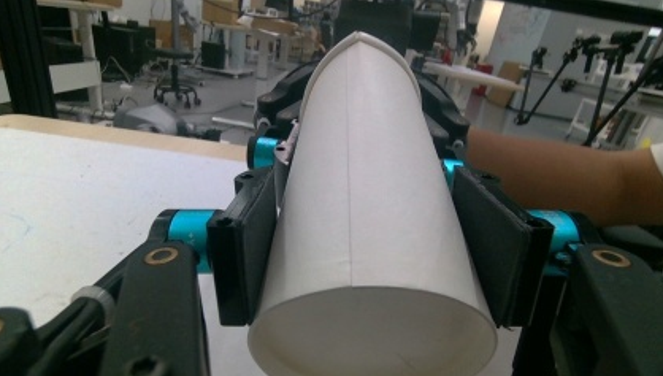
### What's the distance to the spot at pixel x=10, y=267 from the camera position? Use centimetres.
24.4 cm

### For this image, determine the depth of the spot at pixel x=438, y=253. Use centimetres.
7.3 cm

### How much more distant than the spot at pixel x=180, y=335 is the spot at pixel x=143, y=222? Use centimetres.
26.5 cm

### Is it the spot at pixel x=414, y=352 or the spot at pixel x=137, y=149 that's farther from the camera?
the spot at pixel x=137, y=149

### The spot at pixel x=10, y=267 and the spot at pixel x=137, y=149: distance? Use centimetres.
24.7 cm

### How much distance separates the camera from the spot at pixel x=202, y=249? Use centimetres.
7.8 cm

### What's the as-the-crow-flies distance from the spot at pixel x=414, y=352 to the spot at pixel x=202, y=249? Use centimetres.
5.3 cm

